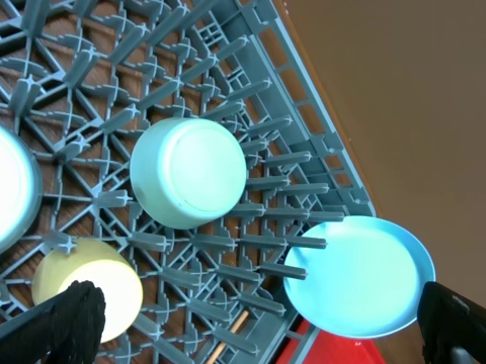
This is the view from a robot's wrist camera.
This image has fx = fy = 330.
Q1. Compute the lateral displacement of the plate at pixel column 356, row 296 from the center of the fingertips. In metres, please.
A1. right 0.116 metres

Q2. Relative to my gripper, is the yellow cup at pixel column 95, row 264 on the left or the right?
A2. left

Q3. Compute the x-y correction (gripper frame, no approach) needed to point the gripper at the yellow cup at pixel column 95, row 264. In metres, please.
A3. left 0.115 metres, down 0.078 metres

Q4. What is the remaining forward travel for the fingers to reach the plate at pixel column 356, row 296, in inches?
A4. approximately 9.0 inches

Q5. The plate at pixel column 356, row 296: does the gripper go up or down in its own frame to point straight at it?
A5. down

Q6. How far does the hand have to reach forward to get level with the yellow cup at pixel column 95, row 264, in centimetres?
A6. approximately 10.7 centimetres

